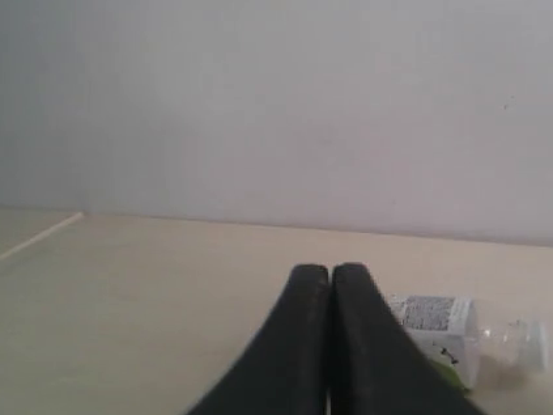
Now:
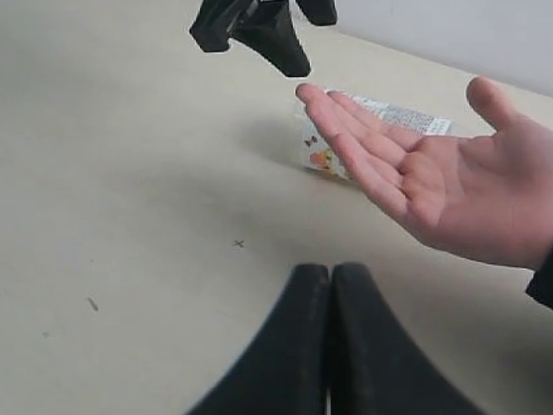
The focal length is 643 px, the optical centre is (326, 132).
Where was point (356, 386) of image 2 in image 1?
on the gripper
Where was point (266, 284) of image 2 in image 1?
out of view
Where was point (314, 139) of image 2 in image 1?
hidden
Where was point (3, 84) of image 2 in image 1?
[48, 364]
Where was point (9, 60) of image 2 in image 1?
[52, 339]
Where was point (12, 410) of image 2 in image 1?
out of view
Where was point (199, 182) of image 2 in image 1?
out of view
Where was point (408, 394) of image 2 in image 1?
on the gripper
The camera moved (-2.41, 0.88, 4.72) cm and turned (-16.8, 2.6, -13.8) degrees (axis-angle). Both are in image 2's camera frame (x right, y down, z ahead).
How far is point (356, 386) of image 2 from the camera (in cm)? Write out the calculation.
In image 1: it moves with the camera, so can't triangulate
Depth ≈ 7.8 cm
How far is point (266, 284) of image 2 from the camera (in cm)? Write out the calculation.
In image 1: out of view, so can't triangulate
Depth ≈ 44.3 cm
